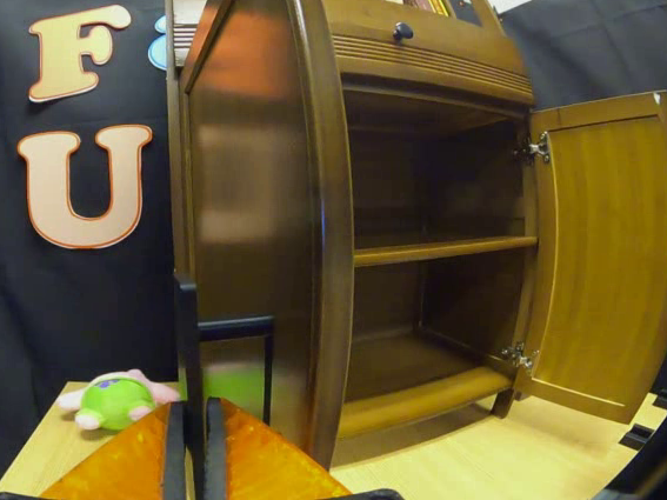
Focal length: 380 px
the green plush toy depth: 0.526 m
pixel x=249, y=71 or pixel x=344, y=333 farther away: Pixel x=249, y=71
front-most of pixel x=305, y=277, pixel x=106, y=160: Pixel x=305, y=277
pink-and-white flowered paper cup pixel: Not in the image
